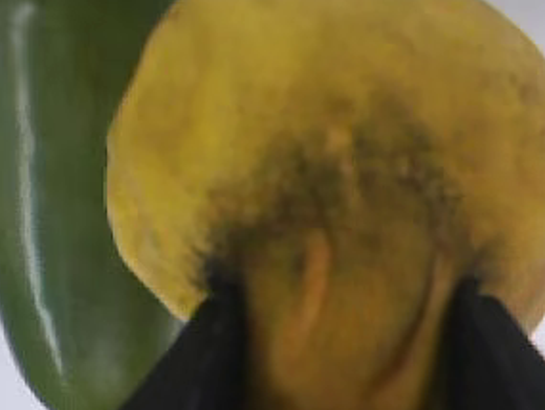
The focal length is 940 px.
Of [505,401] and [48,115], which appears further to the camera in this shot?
[48,115]

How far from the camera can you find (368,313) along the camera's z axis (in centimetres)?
10.1

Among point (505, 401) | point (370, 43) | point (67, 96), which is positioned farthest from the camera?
point (67, 96)

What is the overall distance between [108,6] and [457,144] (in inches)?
4.34

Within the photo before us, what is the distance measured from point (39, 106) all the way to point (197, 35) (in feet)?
0.300

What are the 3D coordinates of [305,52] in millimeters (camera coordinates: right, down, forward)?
(4, -19, 114)

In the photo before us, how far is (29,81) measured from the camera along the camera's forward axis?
0.203 m

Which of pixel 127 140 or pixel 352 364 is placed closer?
pixel 352 364

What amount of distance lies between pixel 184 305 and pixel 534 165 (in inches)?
1.93

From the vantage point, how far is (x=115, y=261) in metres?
0.221

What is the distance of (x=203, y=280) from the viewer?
0.387 feet

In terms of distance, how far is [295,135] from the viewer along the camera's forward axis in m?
0.111

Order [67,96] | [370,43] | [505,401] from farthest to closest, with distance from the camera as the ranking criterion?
[67,96]
[370,43]
[505,401]

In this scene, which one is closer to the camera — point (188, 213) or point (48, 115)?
point (188, 213)

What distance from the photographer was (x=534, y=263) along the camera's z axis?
0.117 meters

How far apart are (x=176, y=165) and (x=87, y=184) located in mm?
97

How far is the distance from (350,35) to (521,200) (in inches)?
1.15

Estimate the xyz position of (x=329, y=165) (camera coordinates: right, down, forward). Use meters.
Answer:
(0.007, -0.005, 0.109)

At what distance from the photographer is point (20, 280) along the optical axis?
0.223m

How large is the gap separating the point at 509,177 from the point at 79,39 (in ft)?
0.378

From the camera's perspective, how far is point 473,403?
0.099 meters

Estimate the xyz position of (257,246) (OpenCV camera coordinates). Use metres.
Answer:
(-0.002, 0.005, 0.110)

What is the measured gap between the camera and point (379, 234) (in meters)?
0.105
